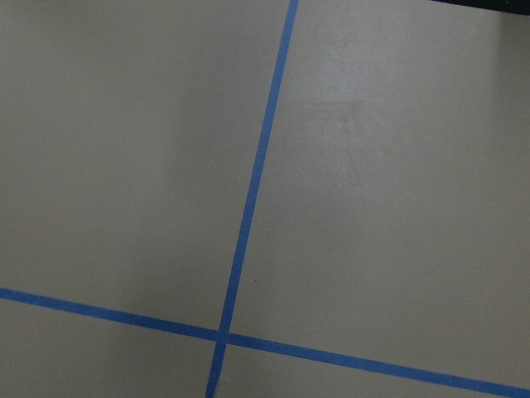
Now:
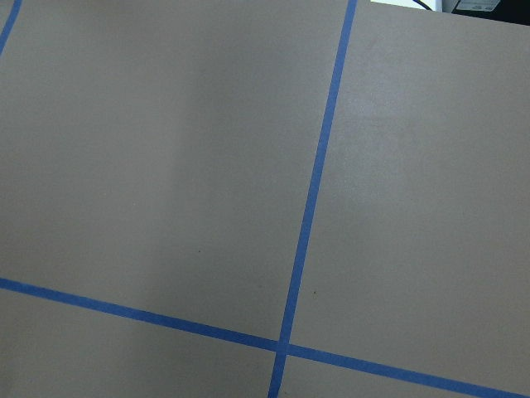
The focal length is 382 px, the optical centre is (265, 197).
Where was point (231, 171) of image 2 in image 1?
[172, 159]
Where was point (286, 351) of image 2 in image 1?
[226, 340]
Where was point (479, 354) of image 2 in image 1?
[419, 339]
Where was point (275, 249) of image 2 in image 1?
[216, 238]
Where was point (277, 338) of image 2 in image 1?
[217, 328]
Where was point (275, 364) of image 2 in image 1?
[215, 353]
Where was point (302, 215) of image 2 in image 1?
[244, 203]
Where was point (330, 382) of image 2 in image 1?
[269, 370]
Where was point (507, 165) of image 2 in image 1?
[451, 148]
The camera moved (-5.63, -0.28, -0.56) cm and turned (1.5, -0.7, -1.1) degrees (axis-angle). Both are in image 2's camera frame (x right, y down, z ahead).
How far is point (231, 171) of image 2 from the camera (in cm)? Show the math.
Match in image 1: (172, 159)
Lens distortion: small
With the camera's turn undone = (172, 159) rotated by (-1.5, 0.7, 1.1) degrees = (178, 167)
Shift in x = 178 - 231 = -53 px
Pixels from centre = 178 - 265 = -87 px
Depth = (focal length · move right - pixels from centre · move ahead) / shift = (382 · (-5.63) - (-87) · (-0.56)) / (-53) = (-2150.66 - 48.72) / (-53) = -2199.38 / (-53) = 41.5 cm
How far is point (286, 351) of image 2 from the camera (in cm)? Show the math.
Match in image 1: (226, 340)
Lens distortion: small
With the camera's turn undone = (226, 340) rotated by (-1.5, 0.7, 1.1) degrees = (227, 351)
Shift in x = 227 - 286 = -59 px
Pixels from centre = 227 - 265 = -38 px
Depth = (focal length · move right - pixels from centre · move ahead) / shift = (382 · (-5.63) - (-38) · (-0.56)) / (-59) = (-2150.66 - 21.28) / (-59) = -2171.94 / (-59) = 36.8 cm
